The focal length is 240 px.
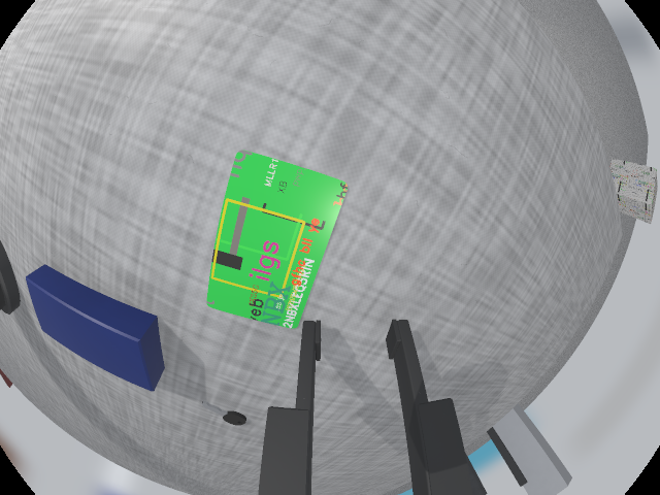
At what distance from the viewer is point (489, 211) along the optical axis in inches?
4.94

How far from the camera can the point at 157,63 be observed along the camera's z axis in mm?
72

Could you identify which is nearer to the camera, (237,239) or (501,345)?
(237,239)

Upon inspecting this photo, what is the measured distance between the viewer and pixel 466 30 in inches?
3.29

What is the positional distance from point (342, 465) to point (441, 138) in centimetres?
37.5

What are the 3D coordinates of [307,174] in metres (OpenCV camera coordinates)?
(-0.010, -0.033, 0.105)

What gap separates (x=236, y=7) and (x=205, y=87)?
0.048 meters

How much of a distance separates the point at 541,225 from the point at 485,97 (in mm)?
111

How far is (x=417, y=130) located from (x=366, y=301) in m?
0.096

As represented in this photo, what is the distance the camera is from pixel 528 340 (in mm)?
190

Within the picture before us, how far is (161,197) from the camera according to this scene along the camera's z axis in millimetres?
97

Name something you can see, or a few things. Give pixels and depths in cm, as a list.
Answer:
- card [271,238]: 11.2 cm
- key [227,415]: 15.3 cm
- block [98,327]: 8.7 cm

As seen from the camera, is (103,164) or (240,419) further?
(240,419)

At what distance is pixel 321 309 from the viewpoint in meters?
0.131

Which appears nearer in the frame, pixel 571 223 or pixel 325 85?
pixel 325 85

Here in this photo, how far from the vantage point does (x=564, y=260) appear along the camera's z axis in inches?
6.24

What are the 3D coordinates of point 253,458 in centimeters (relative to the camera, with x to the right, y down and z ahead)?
(-9.2, 25.2, 19.7)

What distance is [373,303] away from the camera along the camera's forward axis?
0.441ft
